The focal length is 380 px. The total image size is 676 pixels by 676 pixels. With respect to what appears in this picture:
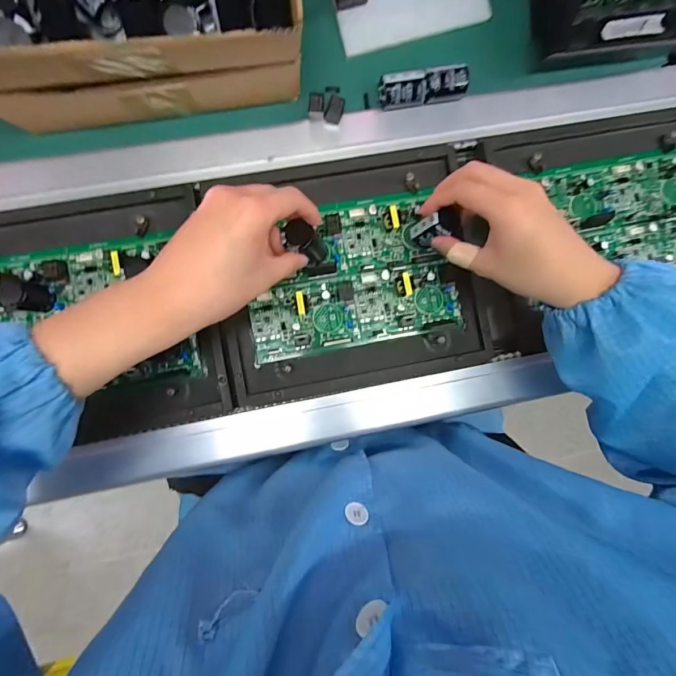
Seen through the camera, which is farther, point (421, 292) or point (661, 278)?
point (421, 292)

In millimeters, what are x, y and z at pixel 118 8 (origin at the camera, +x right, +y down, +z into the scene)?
(-165, -248, 284)

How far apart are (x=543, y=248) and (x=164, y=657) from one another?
14.17 inches

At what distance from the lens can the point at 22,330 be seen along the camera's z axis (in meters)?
0.22

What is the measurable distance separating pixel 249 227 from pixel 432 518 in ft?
0.85

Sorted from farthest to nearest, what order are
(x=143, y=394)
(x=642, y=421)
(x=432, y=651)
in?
(x=143, y=394), (x=642, y=421), (x=432, y=651)

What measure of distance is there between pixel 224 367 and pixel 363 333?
5.71 inches

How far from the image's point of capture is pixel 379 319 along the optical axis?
397 mm

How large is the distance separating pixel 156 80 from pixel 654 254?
0.53m

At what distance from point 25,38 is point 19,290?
0.631 ft

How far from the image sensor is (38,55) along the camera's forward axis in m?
0.26

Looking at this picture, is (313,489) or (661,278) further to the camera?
(313,489)

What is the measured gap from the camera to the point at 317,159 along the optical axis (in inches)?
15.74

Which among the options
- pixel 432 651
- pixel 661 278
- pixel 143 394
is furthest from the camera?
pixel 143 394

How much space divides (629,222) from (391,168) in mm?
270

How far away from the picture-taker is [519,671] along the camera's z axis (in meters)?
0.15

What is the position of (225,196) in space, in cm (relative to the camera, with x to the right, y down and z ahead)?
(-7.5, -9.4, 25.1)

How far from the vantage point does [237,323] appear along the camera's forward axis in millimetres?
380

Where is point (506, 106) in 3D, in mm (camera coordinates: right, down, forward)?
(184, -253, 413)

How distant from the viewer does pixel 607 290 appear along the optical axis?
281 mm

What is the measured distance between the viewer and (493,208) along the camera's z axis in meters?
0.29

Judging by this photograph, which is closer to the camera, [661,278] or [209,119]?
[661,278]

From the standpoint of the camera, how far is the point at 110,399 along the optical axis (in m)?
0.37
